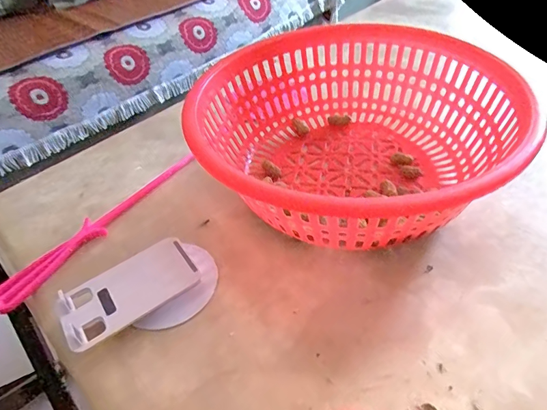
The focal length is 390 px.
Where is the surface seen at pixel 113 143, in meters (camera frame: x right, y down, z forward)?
(-0.233, -0.089, 0.572)

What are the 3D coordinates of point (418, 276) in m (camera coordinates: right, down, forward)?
(0.139, 0.068, 0.367)

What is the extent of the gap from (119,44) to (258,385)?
1008 mm

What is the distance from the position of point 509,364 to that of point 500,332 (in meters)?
0.03

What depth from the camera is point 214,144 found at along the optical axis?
0.43 meters

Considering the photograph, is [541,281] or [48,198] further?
[48,198]

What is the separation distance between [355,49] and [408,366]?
39.9cm

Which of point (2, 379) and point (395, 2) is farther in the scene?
point (395, 2)

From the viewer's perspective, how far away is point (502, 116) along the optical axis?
39.2 cm

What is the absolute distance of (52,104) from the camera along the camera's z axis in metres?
0.99

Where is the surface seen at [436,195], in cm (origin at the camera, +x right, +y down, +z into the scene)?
(11.7, -0.7, 27.4)

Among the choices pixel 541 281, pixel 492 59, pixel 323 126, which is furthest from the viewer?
pixel 323 126

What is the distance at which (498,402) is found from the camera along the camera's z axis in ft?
0.93

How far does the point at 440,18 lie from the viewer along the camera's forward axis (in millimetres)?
815

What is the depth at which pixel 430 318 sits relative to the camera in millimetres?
339

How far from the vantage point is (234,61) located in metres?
0.47

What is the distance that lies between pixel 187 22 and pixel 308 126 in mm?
839

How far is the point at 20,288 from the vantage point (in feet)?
1.25

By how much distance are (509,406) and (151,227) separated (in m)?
0.36

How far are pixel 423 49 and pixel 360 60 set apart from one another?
0.08 m

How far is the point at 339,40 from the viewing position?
0.51 meters

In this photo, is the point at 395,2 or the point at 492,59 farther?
the point at 395,2

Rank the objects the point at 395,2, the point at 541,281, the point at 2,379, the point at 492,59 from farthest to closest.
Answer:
the point at 395,2, the point at 2,379, the point at 492,59, the point at 541,281
